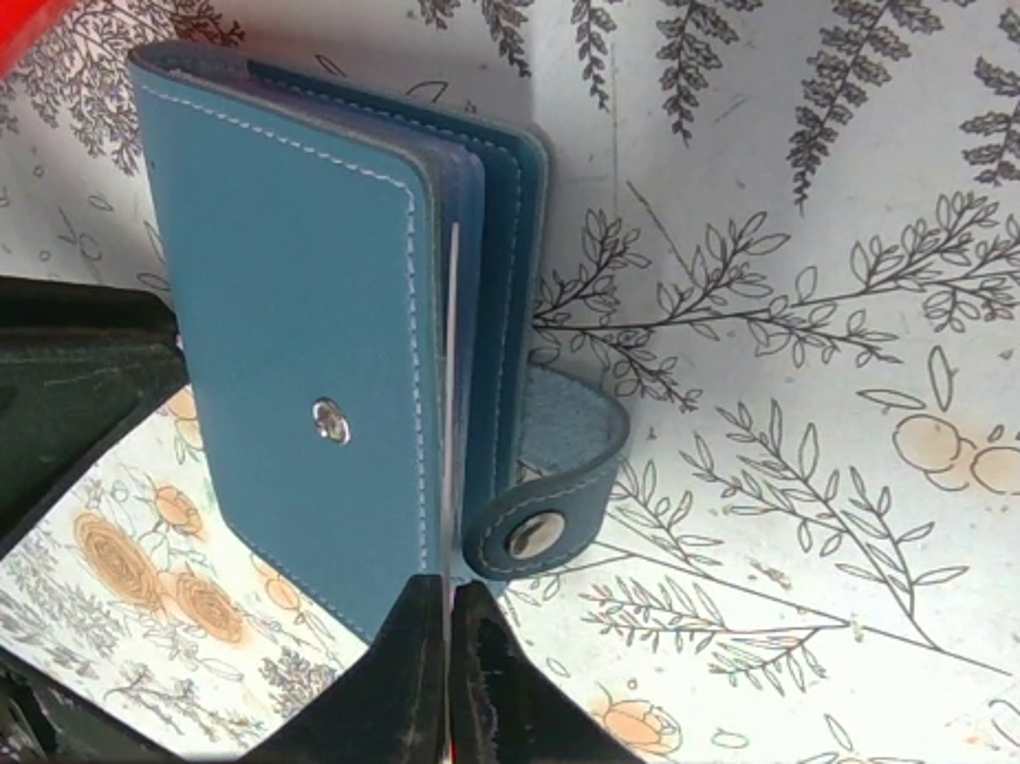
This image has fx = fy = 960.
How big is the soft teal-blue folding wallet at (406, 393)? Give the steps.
Real span ≈ 8.1 cm
Edges: (340, 81), (445, 572)
Span in pixels = √((445 - 340)² + (572 - 81)²) = 502 px
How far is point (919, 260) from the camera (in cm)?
12.2
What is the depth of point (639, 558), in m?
0.180
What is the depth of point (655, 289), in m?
0.146
